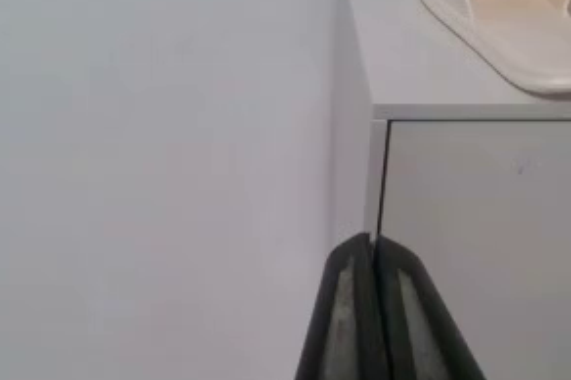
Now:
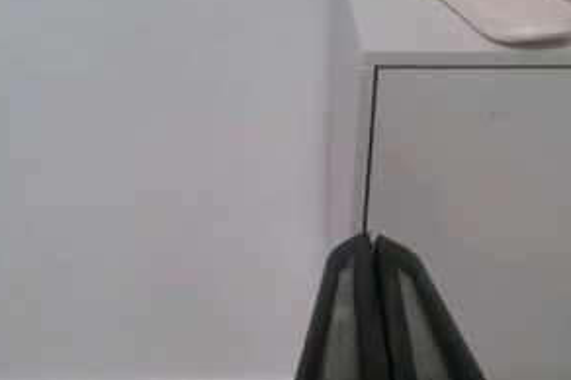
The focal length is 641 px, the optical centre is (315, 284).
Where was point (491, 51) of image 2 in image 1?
[521, 103]
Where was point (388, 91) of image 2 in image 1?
[402, 145]
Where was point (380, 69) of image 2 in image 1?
[393, 122]
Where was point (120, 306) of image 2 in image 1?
[109, 341]
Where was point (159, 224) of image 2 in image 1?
[150, 258]
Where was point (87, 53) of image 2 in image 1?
[70, 82]
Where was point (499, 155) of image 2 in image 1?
[525, 214]
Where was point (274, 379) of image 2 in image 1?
out of view
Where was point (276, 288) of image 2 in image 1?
[275, 324]
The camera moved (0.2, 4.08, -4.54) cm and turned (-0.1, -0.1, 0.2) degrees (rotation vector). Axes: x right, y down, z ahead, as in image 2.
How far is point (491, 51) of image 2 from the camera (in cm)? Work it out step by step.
Match in image 1: (521, 103)
Lens distortion: small
Corrected for the turn = (521, 103) rotated by (0.1, 0.1, -0.2) degrees = (522, 101)
Shift in y = 101 − 51 = 50 px
Pixels from centre = 101 − 284 = -183 px
Depth = (focal length × move down − pixels from centre × move ahead) ÷ shift = (641 × 4.08 − (-183) × (-4.54)) ÷ 50 = (2615.28 − 830.82) ÷ 50 = 1784.46 ÷ 50 = 35.7 cm
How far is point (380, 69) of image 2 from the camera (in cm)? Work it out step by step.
Match in image 1: (393, 122)
Lens distortion: small
Corrected for the turn = (393, 122) rotated by (0.1, 0.1, -0.2) degrees = (394, 121)
Shift in y = 121 − 69 = 52 px
Pixels from centre = 121 − 284 = -163 px
Depth = (focal length × move down − pixels from centre × move ahead) ÷ shift = (641 × 4.08 − (-163) × (-4.54)) ÷ 52 = (2615.28 − 740.02) ÷ 52 = 1875.26 ÷ 52 = 36.1 cm
